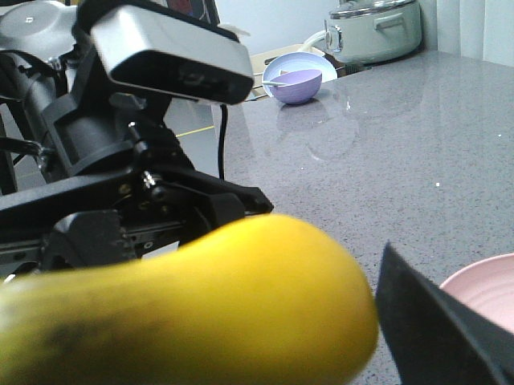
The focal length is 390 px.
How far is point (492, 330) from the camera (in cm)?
7.5
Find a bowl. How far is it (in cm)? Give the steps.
Position in the image: (303, 83)
Endpoints: (270, 91), (320, 83)
Apparent size = √((320 - 270)² + (91 - 83)²) = 51 px
Physical size ≈ 11.2 cm
Depth = focal length × physical size / apparent size = 390 × 11.2 / 51 = 85.6 cm
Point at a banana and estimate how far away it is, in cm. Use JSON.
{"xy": [263, 302], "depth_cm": 5.8}
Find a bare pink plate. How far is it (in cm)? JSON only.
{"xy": [483, 285], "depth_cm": 32.2}
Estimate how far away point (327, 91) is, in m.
0.909
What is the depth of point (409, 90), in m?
0.790
